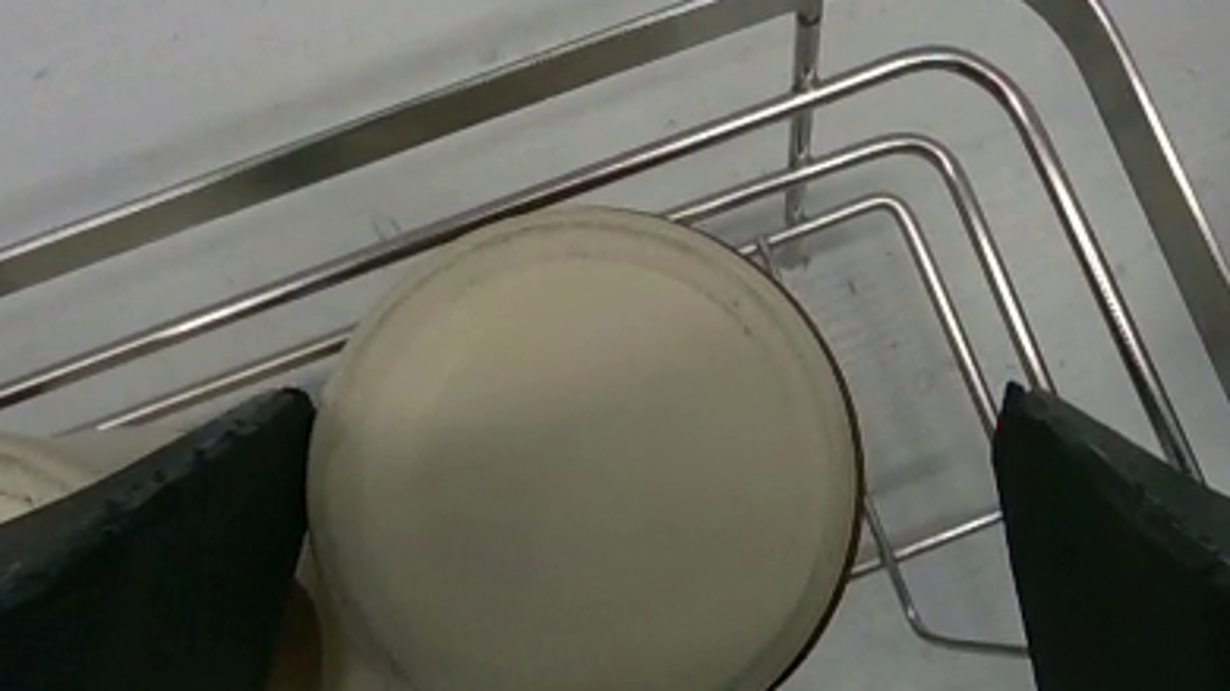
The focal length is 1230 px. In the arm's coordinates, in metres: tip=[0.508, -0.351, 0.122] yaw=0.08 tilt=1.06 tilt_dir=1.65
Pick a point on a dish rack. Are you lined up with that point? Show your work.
Dish rack: at (796, 206)
Spot straight below the gripper: (646, 481)
Gap right in the picture ≈ 0.026 m
Gap up in the picture ≈ 0.060 m
Picture right, in the arm's axes = (cos(yaw), sin(yaw)) = (cos(0.08), sin(0.08)) = (0.997, 0.080)
Picture up, in the arm's axes = (-sin(yaw), cos(yaw)) = (-0.080, 0.997)
Move = gap right × picture right + gap up × picture up = 0.026 × (0.997, 0.080) + 0.060 × (-0.080, 0.997) = (0.021, 0.062) m
New position = tip + move = (0.508, -0.351) + (0.021, 0.062) = (0.529, -0.289) m
Length of the move = √(0.021² + 0.062²) = 0.065 m
Lined up (within 0.02 m)? 0.065 ≥ 0.02, so no
